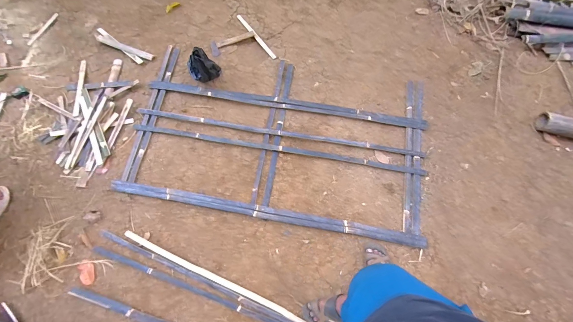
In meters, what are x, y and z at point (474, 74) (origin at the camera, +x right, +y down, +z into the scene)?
(1.057, -0.484, 1.470)

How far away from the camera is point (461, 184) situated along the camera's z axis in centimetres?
126.9

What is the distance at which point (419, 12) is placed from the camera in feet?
5.355

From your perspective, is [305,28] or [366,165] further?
[305,28]

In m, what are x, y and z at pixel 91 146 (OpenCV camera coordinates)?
(-0.994, -0.075, 1.340)

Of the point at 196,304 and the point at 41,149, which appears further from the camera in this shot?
the point at 41,149

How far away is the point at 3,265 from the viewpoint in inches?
48.13

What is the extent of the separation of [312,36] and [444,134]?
36.62 inches

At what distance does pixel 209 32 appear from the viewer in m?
1.576

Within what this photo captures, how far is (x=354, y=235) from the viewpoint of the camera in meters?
1.233

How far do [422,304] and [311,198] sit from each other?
0.822m

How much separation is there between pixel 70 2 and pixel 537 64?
274.2 cm

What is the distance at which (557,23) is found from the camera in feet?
4.727

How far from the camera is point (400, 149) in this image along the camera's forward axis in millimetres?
1327

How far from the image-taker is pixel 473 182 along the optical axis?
4.169ft

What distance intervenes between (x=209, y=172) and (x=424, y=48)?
1.397 metres

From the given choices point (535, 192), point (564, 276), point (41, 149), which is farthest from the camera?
point (41, 149)

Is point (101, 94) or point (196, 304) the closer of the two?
point (196, 304)

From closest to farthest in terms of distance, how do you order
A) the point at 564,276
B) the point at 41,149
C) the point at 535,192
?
the point at 564,276, the point at 535,192, the point at 41,149

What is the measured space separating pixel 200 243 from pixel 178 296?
23.5 centimetres

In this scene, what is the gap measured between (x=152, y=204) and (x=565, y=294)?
187.3 centimetres

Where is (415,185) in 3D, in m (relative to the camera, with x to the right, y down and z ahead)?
(0.630, 0.119, 1.278)

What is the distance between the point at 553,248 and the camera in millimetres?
1163
